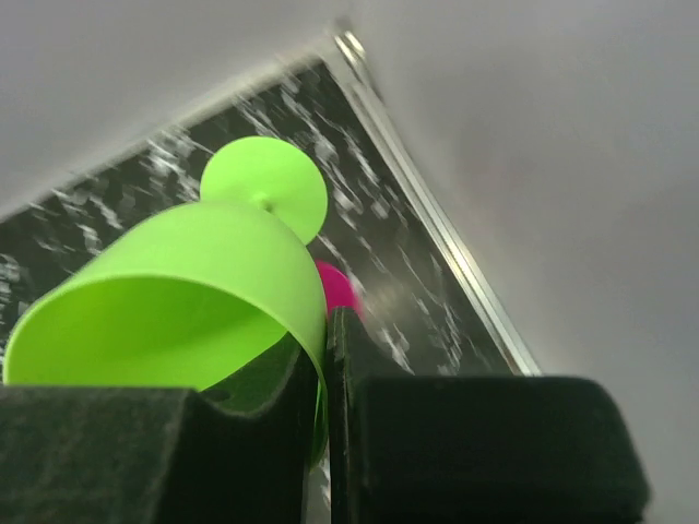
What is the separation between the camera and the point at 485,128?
37.0 centimetres

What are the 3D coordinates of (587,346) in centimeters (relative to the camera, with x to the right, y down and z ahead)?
(21.0, 7.1, 37.8)

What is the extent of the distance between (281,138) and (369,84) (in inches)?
5.49

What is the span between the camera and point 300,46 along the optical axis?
0.580 meters

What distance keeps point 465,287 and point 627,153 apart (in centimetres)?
29.9

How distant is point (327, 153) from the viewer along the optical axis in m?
0.559

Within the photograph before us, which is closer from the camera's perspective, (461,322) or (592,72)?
(592,72)

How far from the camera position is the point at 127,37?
0.445 metres

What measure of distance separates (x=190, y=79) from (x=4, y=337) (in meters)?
0.393

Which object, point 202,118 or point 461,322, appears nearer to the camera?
point 461,322

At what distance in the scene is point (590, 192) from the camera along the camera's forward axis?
0.922ft

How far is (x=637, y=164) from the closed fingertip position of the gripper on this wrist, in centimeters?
20.0

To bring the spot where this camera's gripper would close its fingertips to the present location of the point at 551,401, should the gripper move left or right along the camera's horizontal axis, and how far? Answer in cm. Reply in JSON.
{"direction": "right", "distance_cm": 2.4}

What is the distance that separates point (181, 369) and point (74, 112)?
482 mm

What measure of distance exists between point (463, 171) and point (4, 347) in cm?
57.8

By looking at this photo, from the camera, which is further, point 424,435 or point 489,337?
point 489,337

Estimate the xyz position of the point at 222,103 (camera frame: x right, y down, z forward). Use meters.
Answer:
(-0.172, -0.219, 0.575)

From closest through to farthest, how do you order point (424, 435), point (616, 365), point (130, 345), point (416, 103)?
1. point (424, 435)
2. point (130, 345)
3. point (616, 365)
4. point (416, 103)

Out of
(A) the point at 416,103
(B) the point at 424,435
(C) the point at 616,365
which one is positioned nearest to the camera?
(B) the point at 424,435

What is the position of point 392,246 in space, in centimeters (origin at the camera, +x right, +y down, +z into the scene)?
(5.2, -2.5, 53.4)

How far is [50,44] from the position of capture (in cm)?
41.2

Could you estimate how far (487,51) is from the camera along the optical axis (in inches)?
12.50

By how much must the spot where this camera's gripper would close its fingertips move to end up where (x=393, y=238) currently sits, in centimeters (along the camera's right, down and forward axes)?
(6.2, -5.1, 38.6)

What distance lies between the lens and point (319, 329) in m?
0.116

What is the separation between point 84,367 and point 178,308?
38 millimetres

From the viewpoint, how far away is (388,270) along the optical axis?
0.528 m

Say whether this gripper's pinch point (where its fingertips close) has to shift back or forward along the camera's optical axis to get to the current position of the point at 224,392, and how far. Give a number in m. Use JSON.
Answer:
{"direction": "back", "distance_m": 0.074}
